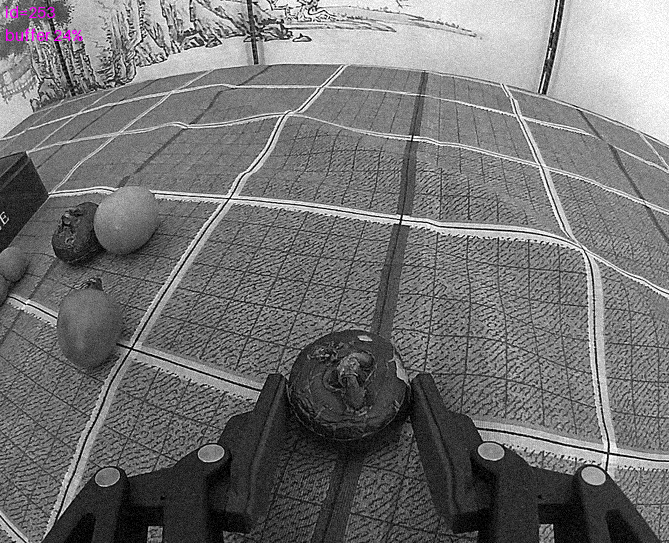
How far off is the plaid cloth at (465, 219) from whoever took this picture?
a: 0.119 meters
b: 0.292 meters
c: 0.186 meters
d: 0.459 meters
c: 0.186 meters
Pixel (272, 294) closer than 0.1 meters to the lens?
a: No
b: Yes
a: No
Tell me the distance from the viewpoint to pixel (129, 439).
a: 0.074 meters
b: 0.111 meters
b: 0.111 meters
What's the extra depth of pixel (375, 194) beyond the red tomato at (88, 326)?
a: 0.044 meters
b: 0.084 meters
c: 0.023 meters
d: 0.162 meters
b: 0.084 meters
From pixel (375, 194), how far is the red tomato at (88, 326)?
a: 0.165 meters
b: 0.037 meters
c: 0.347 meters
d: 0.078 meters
a: 0.165 meters
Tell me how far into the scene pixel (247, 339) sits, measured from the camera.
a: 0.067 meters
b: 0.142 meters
b: 0.142 meters
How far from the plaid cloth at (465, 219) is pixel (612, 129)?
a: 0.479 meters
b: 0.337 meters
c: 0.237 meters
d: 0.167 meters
b: 0.337 meters
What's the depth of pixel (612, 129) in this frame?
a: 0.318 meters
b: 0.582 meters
a: 0.318 meters
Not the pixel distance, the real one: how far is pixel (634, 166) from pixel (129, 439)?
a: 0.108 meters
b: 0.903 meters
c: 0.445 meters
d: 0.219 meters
c: 0.445 meters
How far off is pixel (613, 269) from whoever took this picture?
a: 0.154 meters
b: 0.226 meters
a: 0.154 meters
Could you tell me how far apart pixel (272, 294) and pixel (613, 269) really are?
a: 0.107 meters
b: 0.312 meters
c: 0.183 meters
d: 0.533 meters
c: 0.183 meters
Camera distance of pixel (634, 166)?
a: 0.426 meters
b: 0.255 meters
b: 0.255 meters
